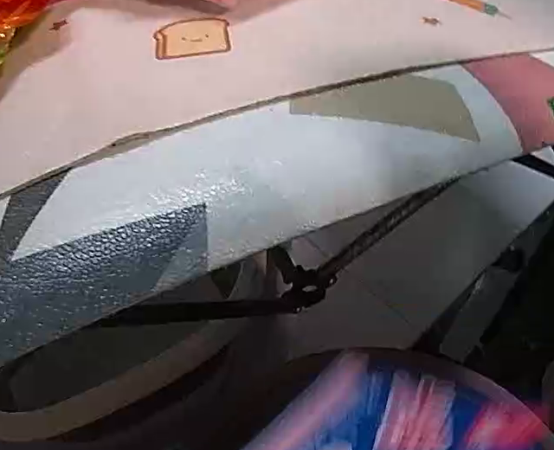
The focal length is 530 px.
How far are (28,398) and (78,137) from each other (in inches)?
12.89

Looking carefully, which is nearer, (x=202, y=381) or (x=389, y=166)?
(x=389, y=166)

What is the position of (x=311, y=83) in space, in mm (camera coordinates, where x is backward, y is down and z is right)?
(-243, -66, 14)

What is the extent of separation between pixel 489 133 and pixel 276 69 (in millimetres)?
106

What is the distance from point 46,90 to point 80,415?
303mm

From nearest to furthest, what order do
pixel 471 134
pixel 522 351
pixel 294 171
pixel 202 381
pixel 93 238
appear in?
pixel 93 238 → pixel 294 171 → pixel 471 134 → pixel 202 381 → pixel 522 351

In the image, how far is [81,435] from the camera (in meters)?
0.464

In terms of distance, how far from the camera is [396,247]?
833 mm

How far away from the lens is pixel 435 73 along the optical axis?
0.258 m

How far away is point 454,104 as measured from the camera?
0.243 metres

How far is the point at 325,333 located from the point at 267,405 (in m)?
0.429

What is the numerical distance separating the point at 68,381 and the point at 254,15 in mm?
344

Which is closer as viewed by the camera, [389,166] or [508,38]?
[389,166]

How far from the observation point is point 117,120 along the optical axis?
8.79 inches

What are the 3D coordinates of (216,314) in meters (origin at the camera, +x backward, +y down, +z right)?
(-0.397, 0.066, -0.046)

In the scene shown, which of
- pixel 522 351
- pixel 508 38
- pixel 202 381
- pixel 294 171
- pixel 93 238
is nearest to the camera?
pixel 93 238

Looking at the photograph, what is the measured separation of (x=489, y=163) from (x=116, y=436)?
1.505 feet

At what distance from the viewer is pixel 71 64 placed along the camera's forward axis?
0.258 meters

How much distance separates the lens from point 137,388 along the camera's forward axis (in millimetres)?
459

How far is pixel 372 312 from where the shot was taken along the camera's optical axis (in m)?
0.751

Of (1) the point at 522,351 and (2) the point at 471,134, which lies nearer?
(2) the point at 471,134

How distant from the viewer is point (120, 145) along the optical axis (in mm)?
213

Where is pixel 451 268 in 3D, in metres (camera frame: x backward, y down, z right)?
(-0.807, 0.067, 0.274)
